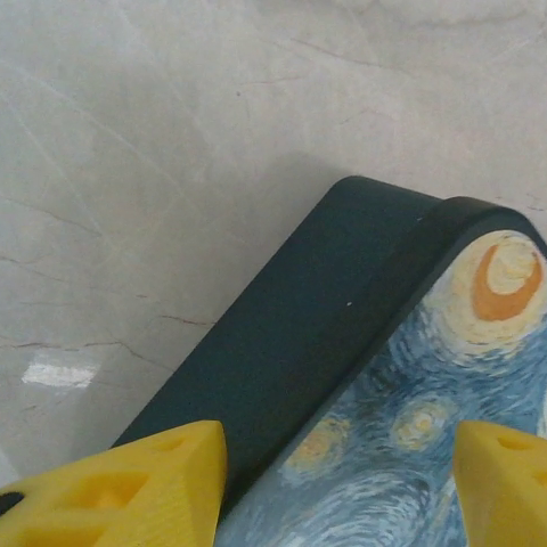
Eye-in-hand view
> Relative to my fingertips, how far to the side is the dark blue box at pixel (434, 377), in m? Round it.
0.02 m right.
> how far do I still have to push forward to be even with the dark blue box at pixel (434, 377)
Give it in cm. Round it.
Approx. 1 cm.
